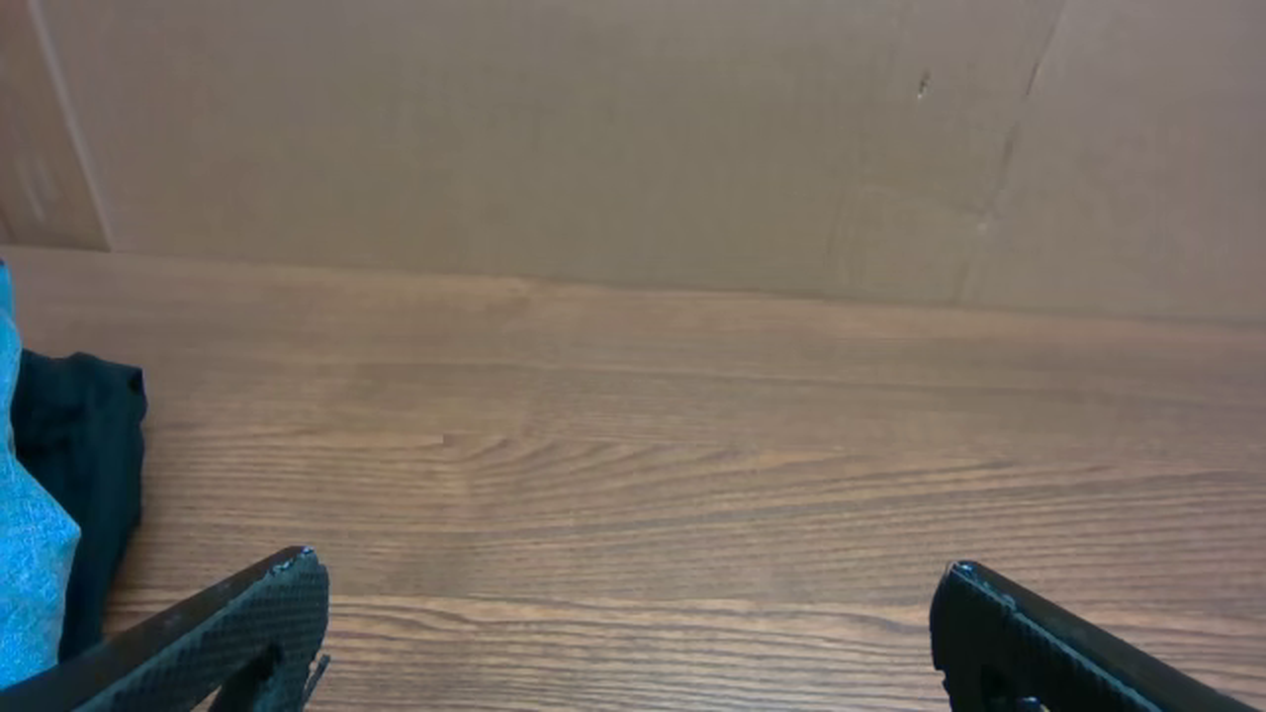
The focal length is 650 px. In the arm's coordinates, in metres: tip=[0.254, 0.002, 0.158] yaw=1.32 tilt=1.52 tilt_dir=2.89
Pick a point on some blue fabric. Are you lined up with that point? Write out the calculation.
Blue fabric: at (36, 527)
Spot straight below the gripper: below the picture
Error right in the picture ≈ -0.187 m
Error up in the picture ≈ 0.088 m
Picture right, in the arm's axes = (cos(yaw), sin(yaw)) = (cos(1.32), sin(1.32)) = (0.248, 0.969)
Picture up, in the arm's axes = (-sin(yaw), cos(yaw)) = (-0.969, 0.248)
Move = error right × picture right + error up × picture up = -0.187 × (0.248, 0.969) + 0.088 × (-0.969, 0.248) = (-0.132, -0.159) m
New position = tip + move = (0.254, 0.002) + (-0.132, -0.159) = (0.122, -0.157) m
Length of the move = √((-0.132)² + (-0.159)²) = 0.207 m
Lined up (within 0.02 m)? 0.207 ≥ 0.02, so no
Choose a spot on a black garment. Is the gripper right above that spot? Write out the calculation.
Black garment: at (76, 414)
Spot straight below the gripper: below the picture
Error right in the picture ≈ -0.248 m
Error up in the picture ≈ 0.177 m
Picture right, in the arm's axes = (cos(yaw), sin(yaw)) = (cos(1.32), sin(1.32)) = (0.248, 0.969)
Picture up, in the arm's axes = (-sin(yaw), cos(yaw)) = (-0.969, 0.248)
Move = error right × picture right + error up × picture up = -0.248 × (0.248, 0.969) + 0.177 × (-0.969, 0.248) = (-0.233, -0.196) m
New position = tip + move = (0.254, 0.002) + (-0.233, -0.196) = (0.021, -0.194) m
Length of the move = √((-0.233)² + (-0.196)²) = 0.304 m
Lined up (within 0.02 m)? 0.304 ≥ 0.02, so no
